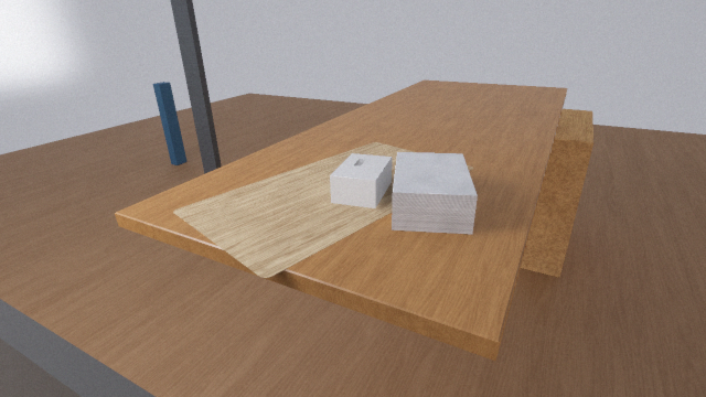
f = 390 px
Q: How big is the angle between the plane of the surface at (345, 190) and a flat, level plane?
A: 90 degrees
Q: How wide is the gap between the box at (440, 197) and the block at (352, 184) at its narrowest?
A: 1.1 centimetres
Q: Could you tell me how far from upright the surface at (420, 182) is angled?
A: 90 degrees
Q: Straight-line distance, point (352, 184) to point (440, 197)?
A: 16.2 centimetres
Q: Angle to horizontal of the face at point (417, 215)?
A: 90 degrees
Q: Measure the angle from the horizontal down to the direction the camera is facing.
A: 25 degrees
